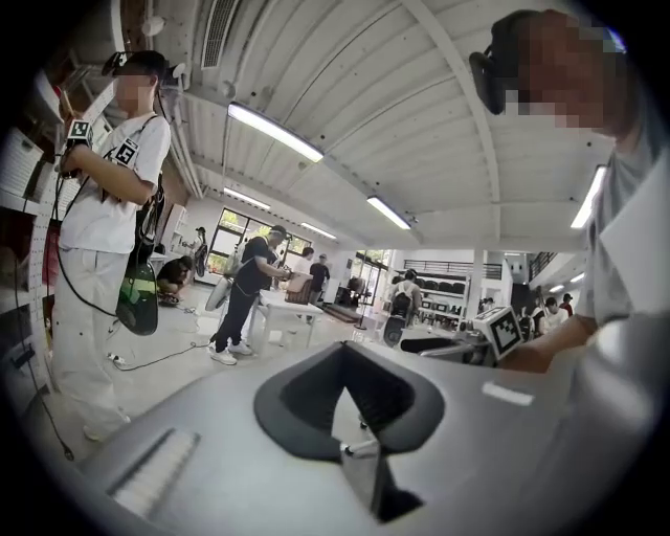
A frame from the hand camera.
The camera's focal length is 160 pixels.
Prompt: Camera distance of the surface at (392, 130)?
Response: 143.7 centimetres

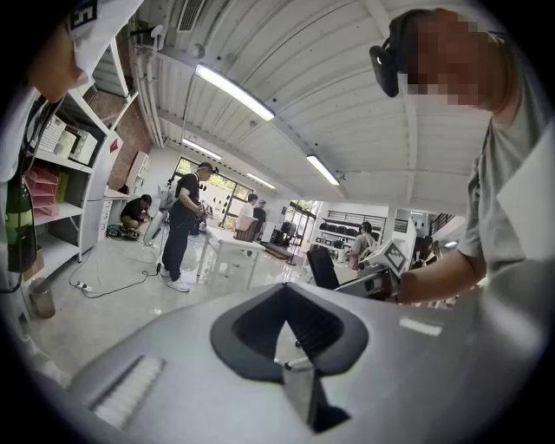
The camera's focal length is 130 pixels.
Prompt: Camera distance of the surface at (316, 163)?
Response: 242.7 centimetres

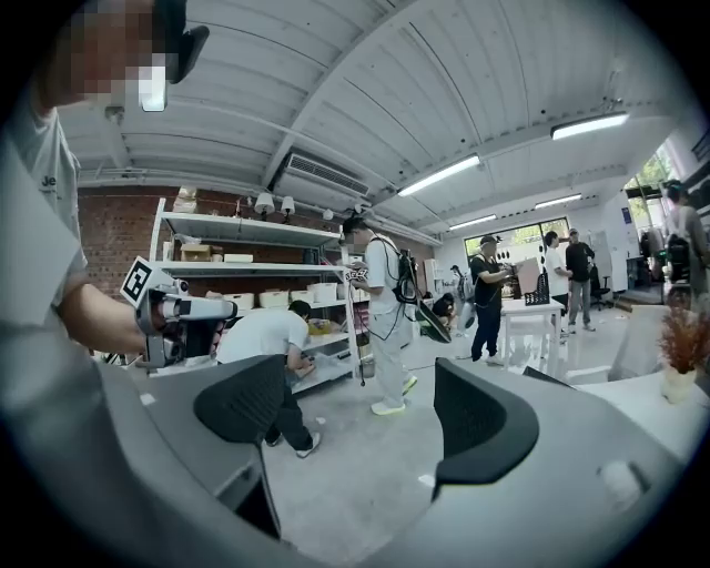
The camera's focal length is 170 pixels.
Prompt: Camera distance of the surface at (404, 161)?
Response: 211.7 centimetres

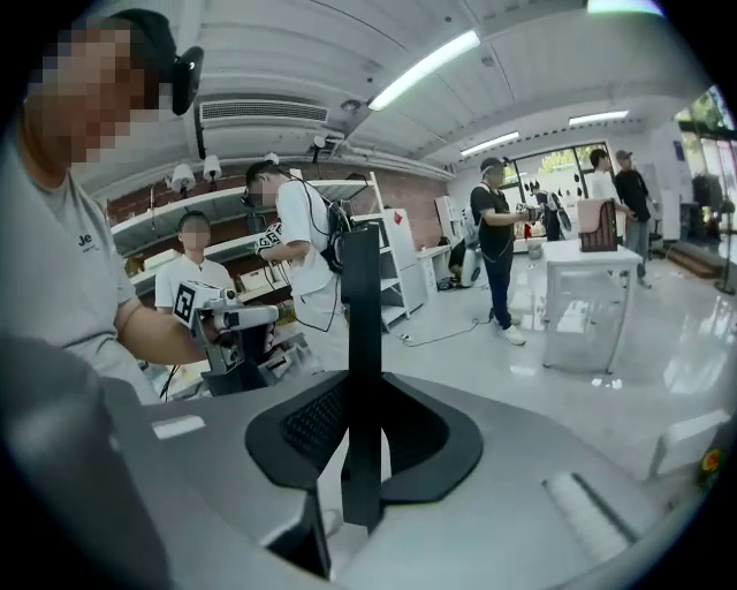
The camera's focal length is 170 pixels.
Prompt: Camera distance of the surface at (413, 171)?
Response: 327.2 centimetres

